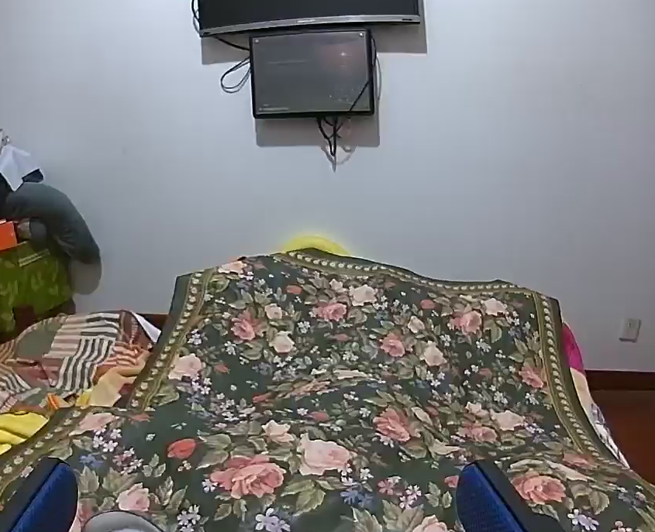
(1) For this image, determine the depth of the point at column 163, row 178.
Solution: 1630 mm.
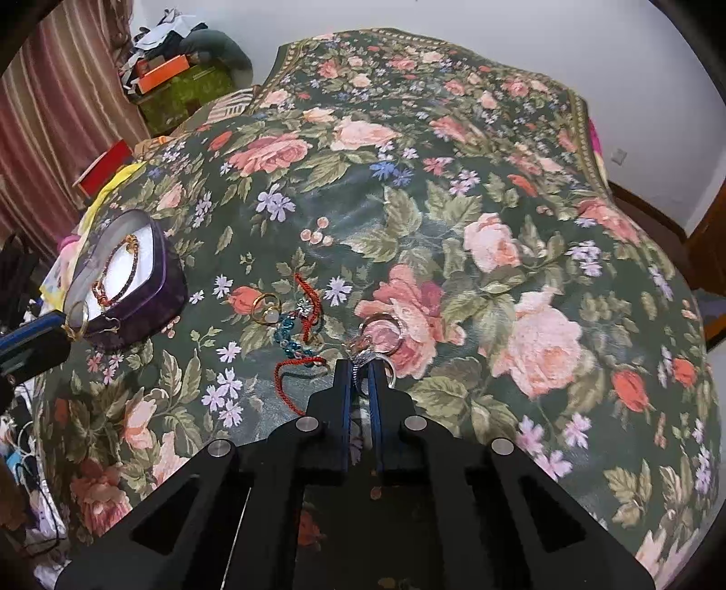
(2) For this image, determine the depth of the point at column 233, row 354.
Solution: 131 mm.
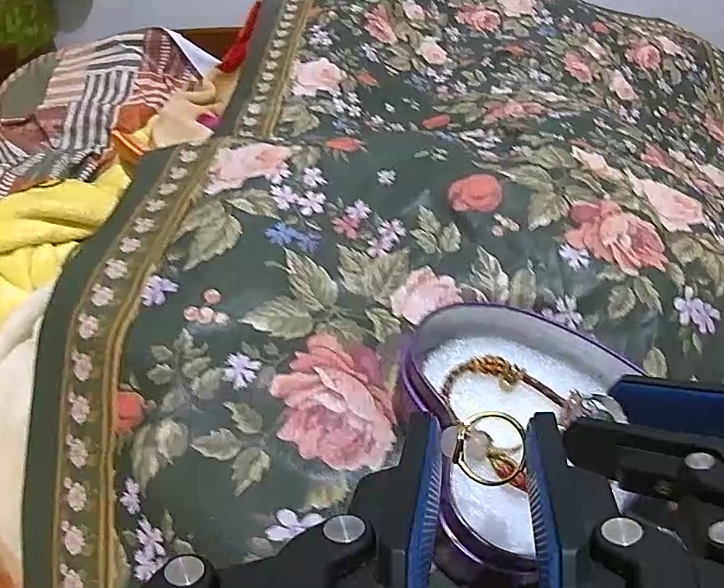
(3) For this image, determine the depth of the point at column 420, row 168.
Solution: 277 mm.
